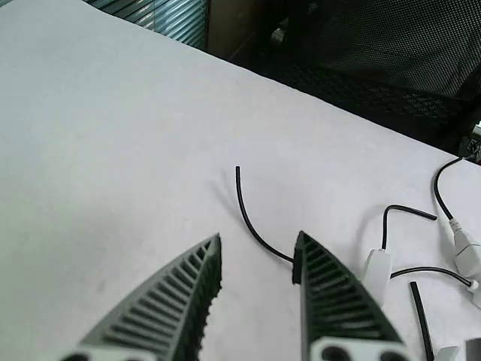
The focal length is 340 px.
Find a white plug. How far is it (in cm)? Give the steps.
Pixel: (374, 280)
Opposite edges: (364, 273), (389, 280)
Apparent size = sqrt((389 - 364)**2 + (280 - 273)**2) = 26 px
Physical size ~ 2.0 cm
Distance from the camera = focal length * physical size / apparent size = 340 * 2.0 / 26 = 26.2 cm
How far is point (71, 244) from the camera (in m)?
0.285
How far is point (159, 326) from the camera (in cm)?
8.3
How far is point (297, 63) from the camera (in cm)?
74.6
